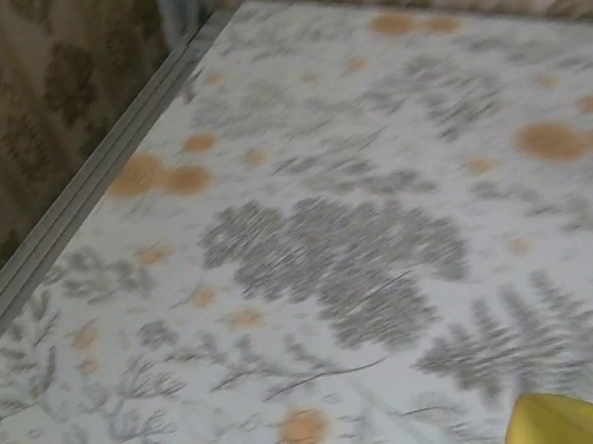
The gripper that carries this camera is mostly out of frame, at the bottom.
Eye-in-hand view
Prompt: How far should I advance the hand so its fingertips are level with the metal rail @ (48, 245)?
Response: ~0.254 meters

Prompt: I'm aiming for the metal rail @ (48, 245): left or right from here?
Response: left

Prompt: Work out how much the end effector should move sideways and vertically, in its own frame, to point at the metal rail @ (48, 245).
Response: left: 0.126 meters; down: 0.096 meters

